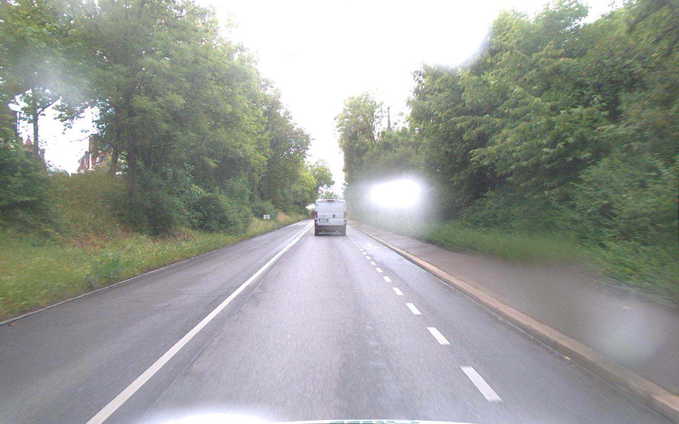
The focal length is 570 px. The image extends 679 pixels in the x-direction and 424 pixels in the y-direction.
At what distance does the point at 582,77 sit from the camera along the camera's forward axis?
40.6ft

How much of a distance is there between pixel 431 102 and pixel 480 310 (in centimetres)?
1436

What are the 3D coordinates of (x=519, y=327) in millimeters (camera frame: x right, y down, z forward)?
(2320, 1505, 7589)

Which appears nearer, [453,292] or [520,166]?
[453,292]

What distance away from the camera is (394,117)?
51.4 m

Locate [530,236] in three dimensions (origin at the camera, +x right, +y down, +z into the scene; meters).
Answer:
(4.34, 0.63, 13.35)

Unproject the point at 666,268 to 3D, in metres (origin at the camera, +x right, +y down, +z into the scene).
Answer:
(4.51, 0.79, 8.01)

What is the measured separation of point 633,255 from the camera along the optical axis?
8.90 meters

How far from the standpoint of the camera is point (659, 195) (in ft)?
28.2

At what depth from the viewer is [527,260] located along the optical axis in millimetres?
12628

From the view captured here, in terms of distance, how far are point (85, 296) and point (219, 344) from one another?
20.7 feet

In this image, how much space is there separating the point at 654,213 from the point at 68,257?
11901mm

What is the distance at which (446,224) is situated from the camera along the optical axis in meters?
23.1

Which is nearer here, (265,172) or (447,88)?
(447,88)

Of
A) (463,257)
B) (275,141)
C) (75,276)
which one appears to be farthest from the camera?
(275,141)

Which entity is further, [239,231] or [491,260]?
[239,231]

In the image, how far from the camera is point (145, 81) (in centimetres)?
2097

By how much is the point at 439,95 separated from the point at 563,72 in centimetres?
540

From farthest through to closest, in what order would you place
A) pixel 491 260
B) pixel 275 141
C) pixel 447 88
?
pixel 275 141
pixel 447 88
pixel 491 260

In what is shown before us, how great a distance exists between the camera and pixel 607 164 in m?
11.4

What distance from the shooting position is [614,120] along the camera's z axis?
12811 millimetres

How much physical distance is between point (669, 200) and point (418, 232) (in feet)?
57.7

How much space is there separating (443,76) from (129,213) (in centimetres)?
1373
